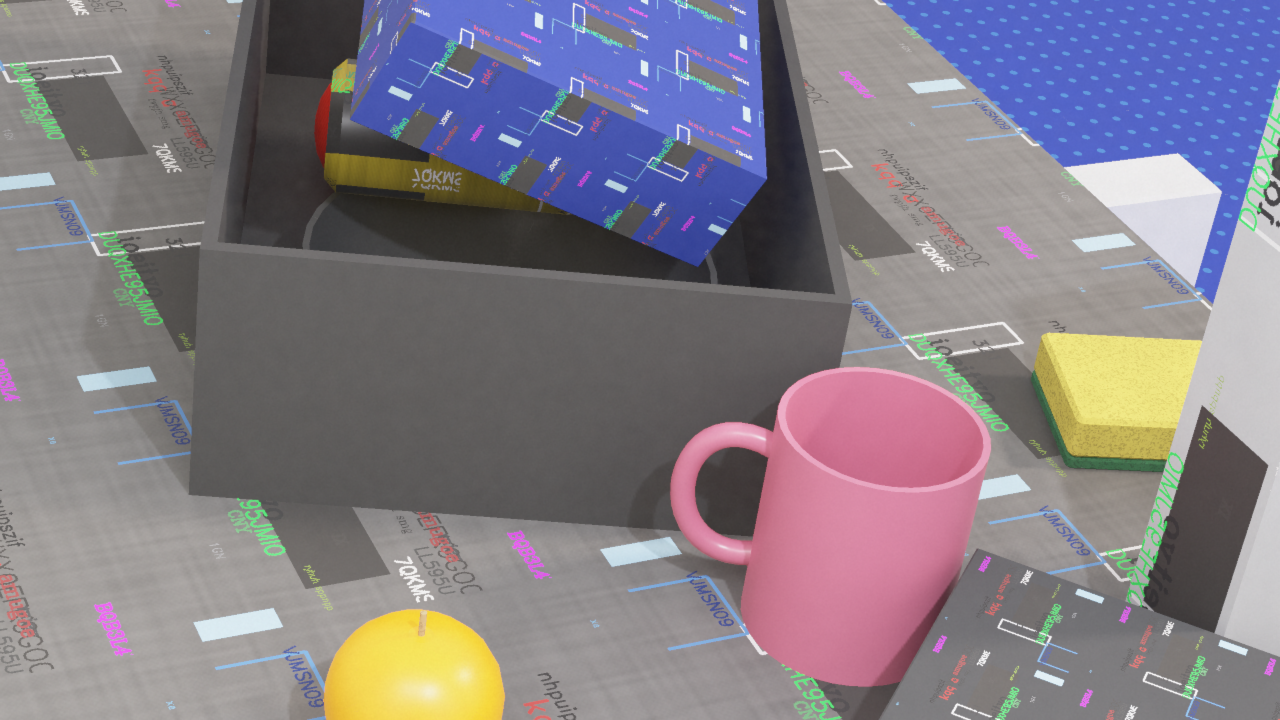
Tell me how far into the scene point (302, 118) sits, measured from the camera.
A: 4082 millimetres B: 7061 millimetres C: 2359 millimetres D: 1364 millimetres
Answer: D
Estimate the distance from the camera to point (422, 348).
A: 753 millimetres B: 1480 millimetres C: 1056 millimetres
Answer: C
i need the depth for the mug near (844, 537)
A: 1005 millimetres B: 482 millimetres
Answer: A
How far away does point (445, 202) sit from the point where this was shot?
A: 553 millimetres B: 5678 millimetres C: 2612 millimetres D: 1202 millimetres
Answer: D
